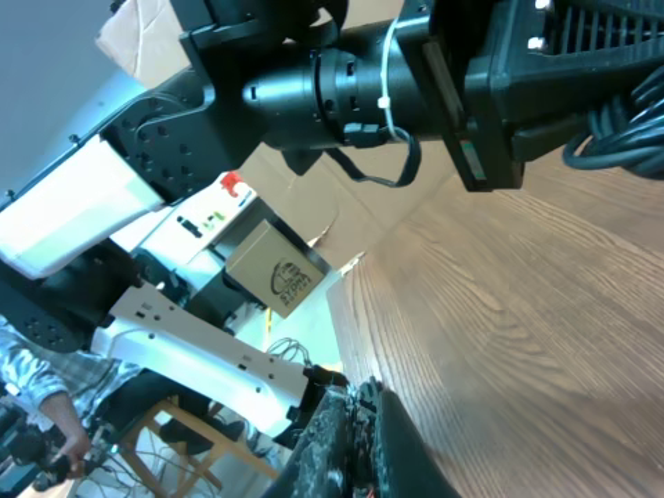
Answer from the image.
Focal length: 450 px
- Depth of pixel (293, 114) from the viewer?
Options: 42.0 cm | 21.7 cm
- 21.7 cm
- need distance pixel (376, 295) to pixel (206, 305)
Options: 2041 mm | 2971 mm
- 2971 mm
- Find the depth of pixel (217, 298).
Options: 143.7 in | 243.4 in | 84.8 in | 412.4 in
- 143.7 in
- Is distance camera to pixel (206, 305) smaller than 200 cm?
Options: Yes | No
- No
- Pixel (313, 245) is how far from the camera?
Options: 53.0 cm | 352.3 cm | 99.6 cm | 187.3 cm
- 99.6 cm
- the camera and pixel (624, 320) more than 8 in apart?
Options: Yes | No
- Yes
